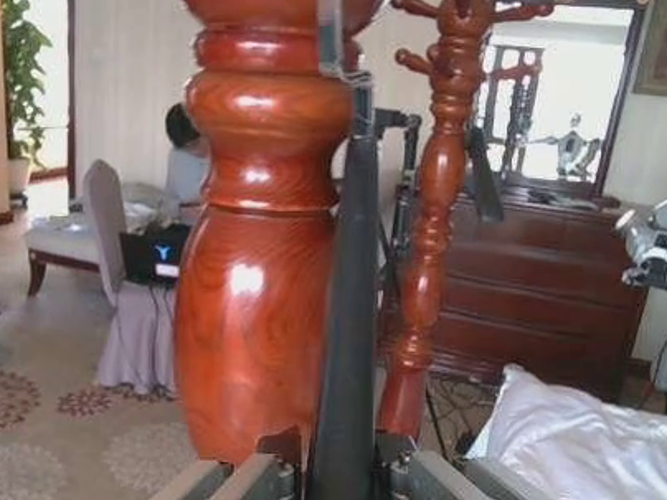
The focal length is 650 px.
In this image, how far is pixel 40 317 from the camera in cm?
323.9

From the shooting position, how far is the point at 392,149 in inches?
138.02

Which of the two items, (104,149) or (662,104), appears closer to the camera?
(662,104)

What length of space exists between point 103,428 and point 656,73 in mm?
2880

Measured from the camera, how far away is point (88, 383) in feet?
8.632

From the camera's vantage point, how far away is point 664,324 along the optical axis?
3.369 meters

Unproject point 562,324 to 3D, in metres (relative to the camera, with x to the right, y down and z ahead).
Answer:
(1.056, 0.349, 3.060)

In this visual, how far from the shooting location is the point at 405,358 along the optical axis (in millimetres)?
1261

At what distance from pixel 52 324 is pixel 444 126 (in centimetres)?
266.7

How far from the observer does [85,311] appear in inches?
133.15

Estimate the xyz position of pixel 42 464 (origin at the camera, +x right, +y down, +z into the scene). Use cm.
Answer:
(-97.3, 71.6, 206.7)

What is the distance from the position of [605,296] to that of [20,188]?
4352 mm

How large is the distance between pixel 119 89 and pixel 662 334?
3301mm

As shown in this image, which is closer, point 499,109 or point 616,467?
point 616,467

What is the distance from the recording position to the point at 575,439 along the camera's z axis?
141.6 cm

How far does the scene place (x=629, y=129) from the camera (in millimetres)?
3229

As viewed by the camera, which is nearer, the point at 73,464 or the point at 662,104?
the point at 73,464

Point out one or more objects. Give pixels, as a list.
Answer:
- reddish wooden coat stand (261, 274)
- slim black clothes hanger (345, 309)
